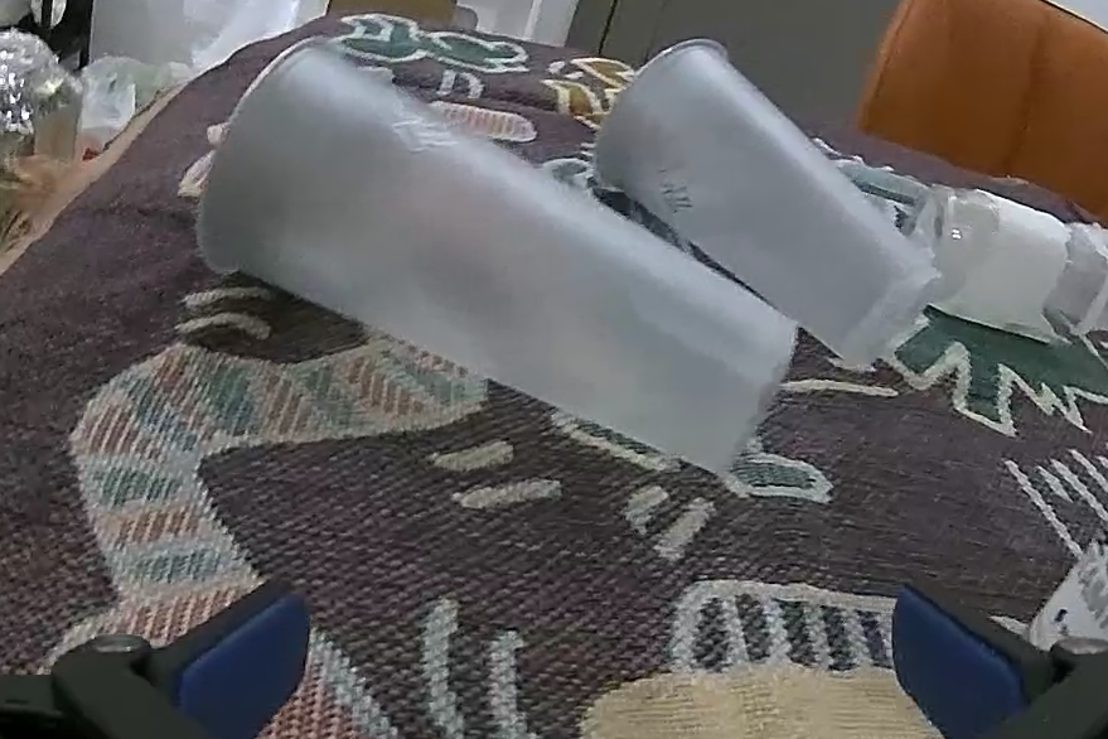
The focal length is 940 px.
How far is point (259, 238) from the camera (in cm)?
27.3
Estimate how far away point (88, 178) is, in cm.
33.6
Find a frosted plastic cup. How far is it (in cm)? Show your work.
Position in the image: (344, 193)
Edge pixels: (225, 135), (766, 405)
Span in pixels = √((766 - 225)² + (405 - 135)²) = 605 px
True span ≈ 18.0 cm
Distance from the camera = focal length × true span / span in pixels = 940 × 18.0 / 605 = 28.0 cm
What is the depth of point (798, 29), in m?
1.76
